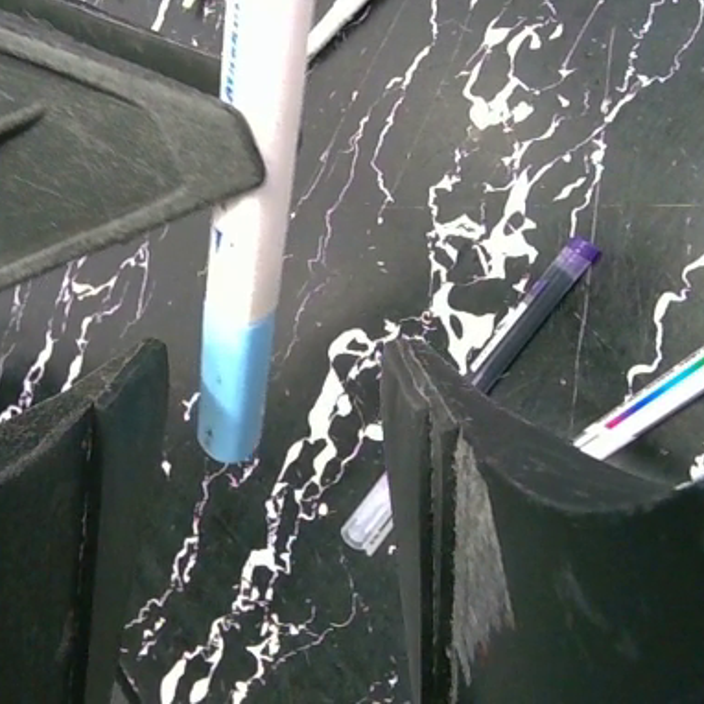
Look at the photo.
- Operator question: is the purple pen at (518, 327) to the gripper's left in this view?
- No
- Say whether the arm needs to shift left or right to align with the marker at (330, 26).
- Right
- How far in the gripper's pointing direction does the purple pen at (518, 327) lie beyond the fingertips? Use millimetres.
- 58 millimetres
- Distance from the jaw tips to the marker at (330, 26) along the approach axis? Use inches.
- 8.0 inches
